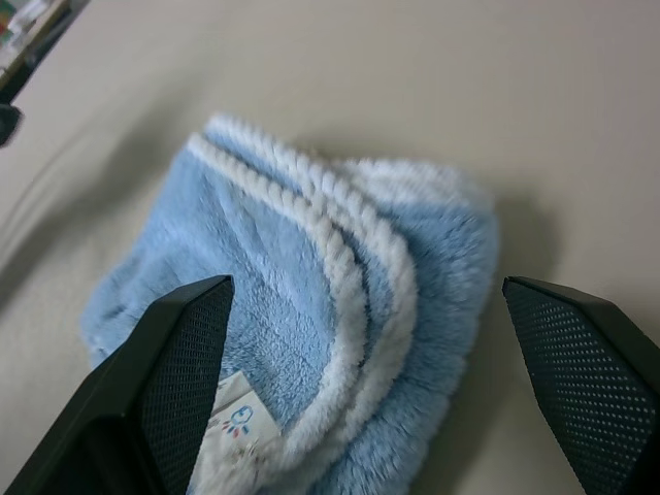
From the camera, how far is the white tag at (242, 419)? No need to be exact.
approximately 13 cm
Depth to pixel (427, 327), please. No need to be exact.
approximately 11 cm
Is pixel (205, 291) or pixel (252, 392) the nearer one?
pixel (205, 291)
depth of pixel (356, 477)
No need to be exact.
approximately 10 cm
